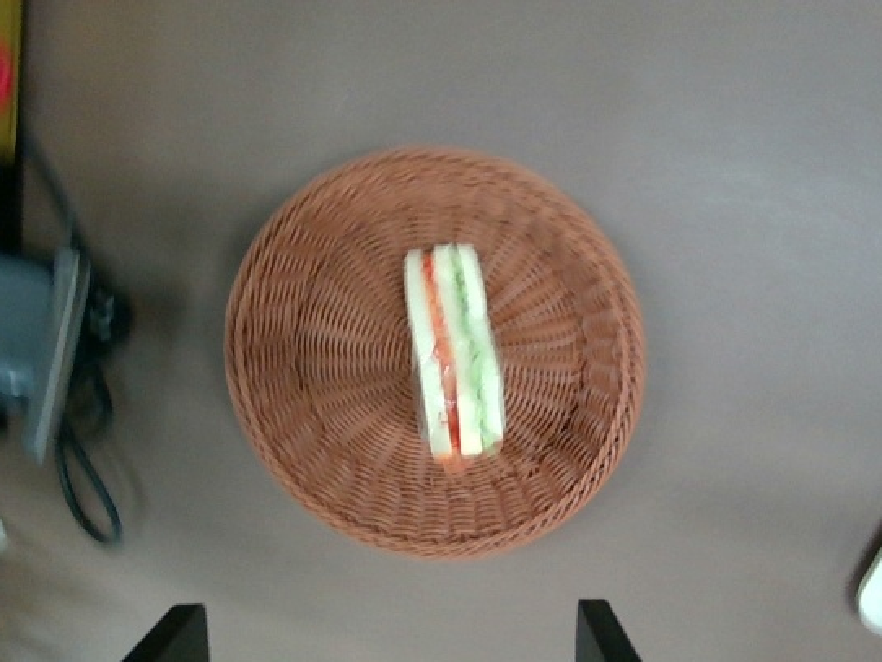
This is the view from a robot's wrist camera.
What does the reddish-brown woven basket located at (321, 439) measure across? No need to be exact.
Around 29 cm, I'd say.
